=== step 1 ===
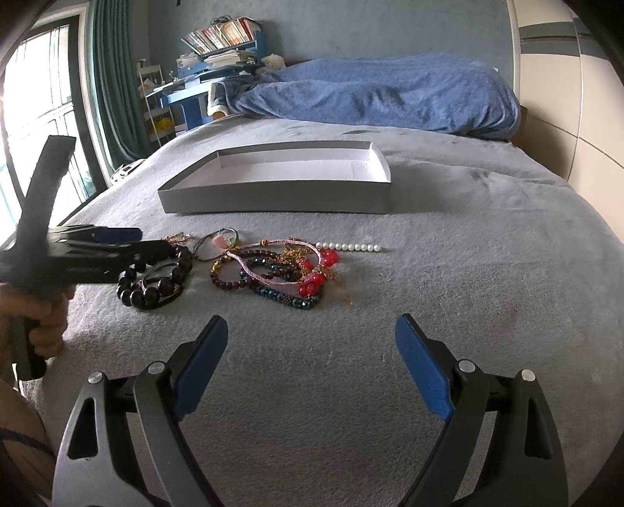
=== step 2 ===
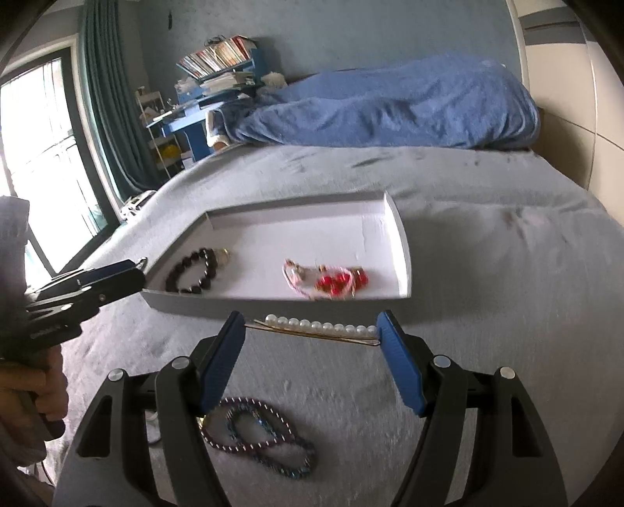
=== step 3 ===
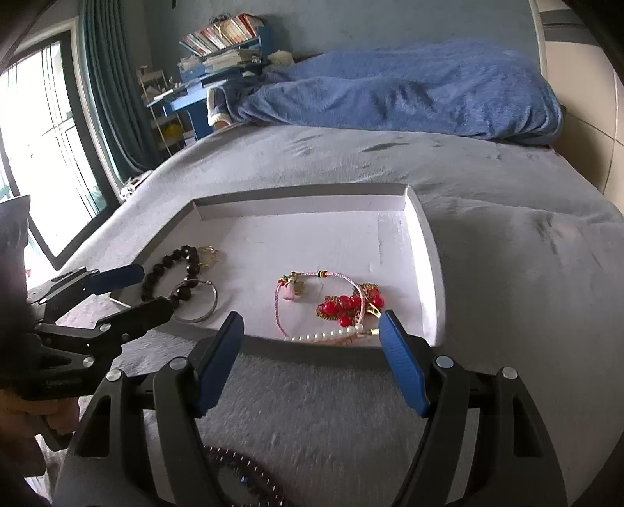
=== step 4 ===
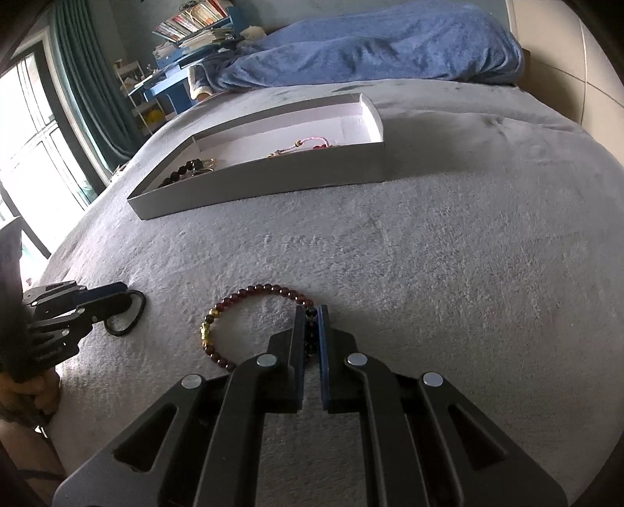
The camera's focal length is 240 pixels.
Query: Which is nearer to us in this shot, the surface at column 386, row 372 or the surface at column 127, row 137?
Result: the surface at column 386, row 372
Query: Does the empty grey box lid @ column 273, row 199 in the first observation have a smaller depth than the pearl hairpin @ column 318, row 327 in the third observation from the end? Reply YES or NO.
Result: NO
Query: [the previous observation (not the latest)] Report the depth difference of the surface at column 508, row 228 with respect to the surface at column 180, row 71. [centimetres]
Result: -104.2 cm
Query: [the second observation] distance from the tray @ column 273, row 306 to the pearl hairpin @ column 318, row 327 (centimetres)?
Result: 8.3 cm
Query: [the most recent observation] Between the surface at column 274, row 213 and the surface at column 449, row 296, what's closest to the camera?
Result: the surface at column 449, row 296
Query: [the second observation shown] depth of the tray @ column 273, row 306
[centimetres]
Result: 18.9 cm
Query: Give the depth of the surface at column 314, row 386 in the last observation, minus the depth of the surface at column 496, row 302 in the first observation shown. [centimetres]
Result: -4.6 cm
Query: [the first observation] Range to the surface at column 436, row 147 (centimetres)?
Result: 49.2 cm
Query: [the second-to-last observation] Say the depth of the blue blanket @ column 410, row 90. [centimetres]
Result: 60.6 cm
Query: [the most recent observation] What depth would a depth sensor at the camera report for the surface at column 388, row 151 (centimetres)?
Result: 21.9 cm
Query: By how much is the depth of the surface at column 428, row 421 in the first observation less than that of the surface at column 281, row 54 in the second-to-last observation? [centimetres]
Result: 104.2 cm
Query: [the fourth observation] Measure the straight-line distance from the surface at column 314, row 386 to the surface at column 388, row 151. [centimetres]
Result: 21.9 cm
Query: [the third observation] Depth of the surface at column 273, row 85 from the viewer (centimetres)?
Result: 79.8 cm
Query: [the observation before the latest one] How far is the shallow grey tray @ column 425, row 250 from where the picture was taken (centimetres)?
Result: 17.6 cm
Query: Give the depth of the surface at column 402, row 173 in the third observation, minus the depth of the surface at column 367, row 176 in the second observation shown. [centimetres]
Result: -11.2 cm
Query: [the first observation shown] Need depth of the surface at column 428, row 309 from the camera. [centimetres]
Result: 14.8 cm
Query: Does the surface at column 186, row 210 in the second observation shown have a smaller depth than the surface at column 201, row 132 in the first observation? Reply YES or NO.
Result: YES
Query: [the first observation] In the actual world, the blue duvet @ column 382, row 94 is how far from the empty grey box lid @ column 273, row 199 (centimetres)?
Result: 84.4 cm
